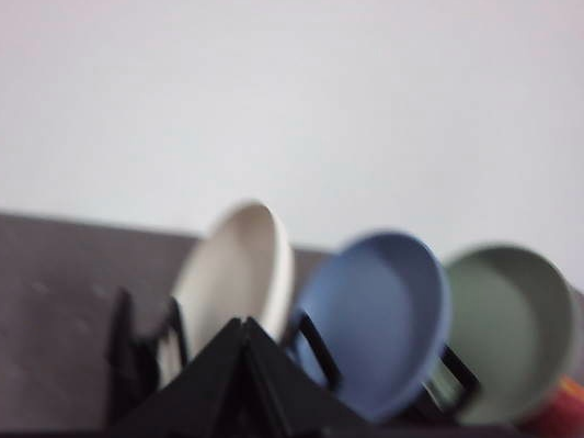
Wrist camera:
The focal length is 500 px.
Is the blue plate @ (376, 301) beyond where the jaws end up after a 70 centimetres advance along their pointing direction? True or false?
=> False.
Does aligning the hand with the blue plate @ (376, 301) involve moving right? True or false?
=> True.
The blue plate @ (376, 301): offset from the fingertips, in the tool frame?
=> 13.7 centimetres to the right, 17.3 centimetres down, 35.0 centimetres forward.
